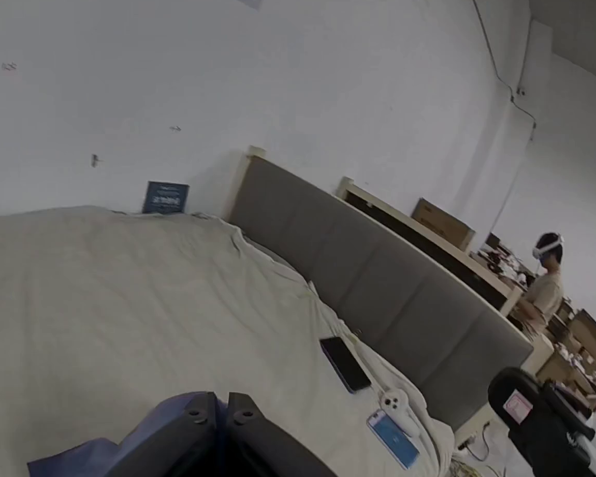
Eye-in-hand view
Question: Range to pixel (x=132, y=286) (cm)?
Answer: Looks like 58.8 cm.

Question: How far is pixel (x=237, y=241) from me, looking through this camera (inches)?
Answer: Maybe 39.3 in.

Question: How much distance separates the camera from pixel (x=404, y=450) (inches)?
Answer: It's 20.3 in away.

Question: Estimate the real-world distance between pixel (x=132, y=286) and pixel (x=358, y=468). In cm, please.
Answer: About 62.4 cm.

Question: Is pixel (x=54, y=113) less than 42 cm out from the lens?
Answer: no

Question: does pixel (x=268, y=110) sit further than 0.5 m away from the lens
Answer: yes

